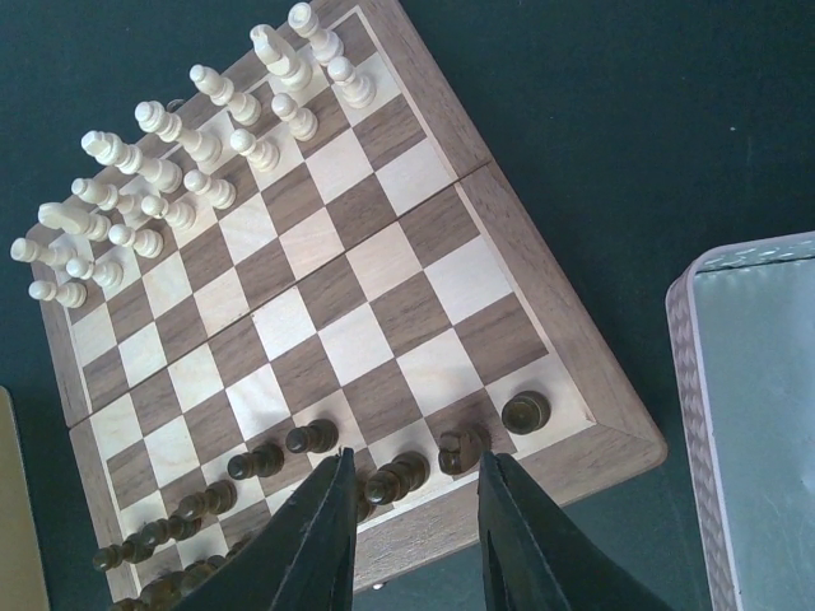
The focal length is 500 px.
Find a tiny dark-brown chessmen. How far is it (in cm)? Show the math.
Pixel: (527, 413)
Endpoints: (511, 398), (540, 427)
Apparent size = sqrt((540 - 511)**2 + (427 - 398)**2) = 41 px
True size ~ 1.4 cm
Depth = focal length * true size / apparent size = 500 * 1.4 / 41 = 17.1 cm
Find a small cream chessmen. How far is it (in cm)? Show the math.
Pixel: (245, 107)
Endpoints: (193, 68), (257, 118)
Apparent size = sqrt((257 - 193)**2 + (118 - 68)**2) = 81 px
True size ~ 4.1 cm
Depth = focal length * true size / apparent size = 500 * 4.1 / 81 = 25.3 cm
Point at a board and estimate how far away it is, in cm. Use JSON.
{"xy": [377, 289], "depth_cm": 23.7}
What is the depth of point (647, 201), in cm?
22.4
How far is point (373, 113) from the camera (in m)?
0.251
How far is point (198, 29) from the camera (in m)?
0.341
